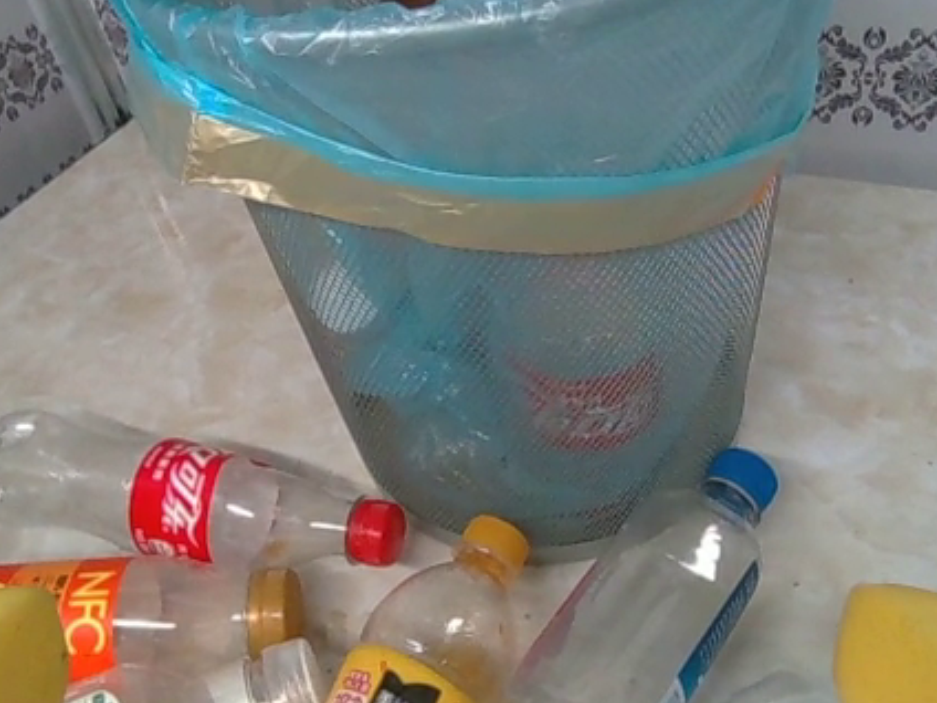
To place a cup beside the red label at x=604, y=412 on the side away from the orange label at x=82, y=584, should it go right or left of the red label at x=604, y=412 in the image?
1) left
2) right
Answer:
2
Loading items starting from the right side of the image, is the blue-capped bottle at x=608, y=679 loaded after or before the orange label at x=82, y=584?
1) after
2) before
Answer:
2
